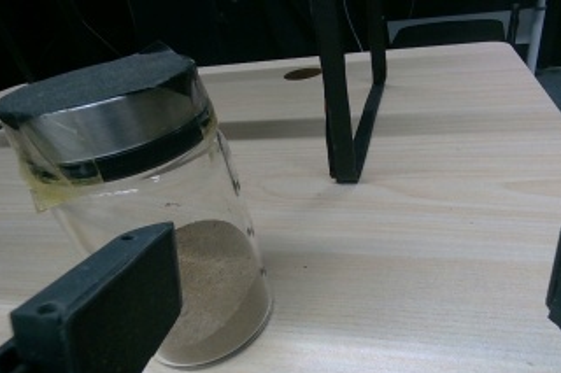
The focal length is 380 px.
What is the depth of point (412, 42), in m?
1.341
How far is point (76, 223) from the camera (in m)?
0.109
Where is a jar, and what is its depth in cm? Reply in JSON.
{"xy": [118, 140], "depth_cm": 9.6}
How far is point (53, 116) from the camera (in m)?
0.090
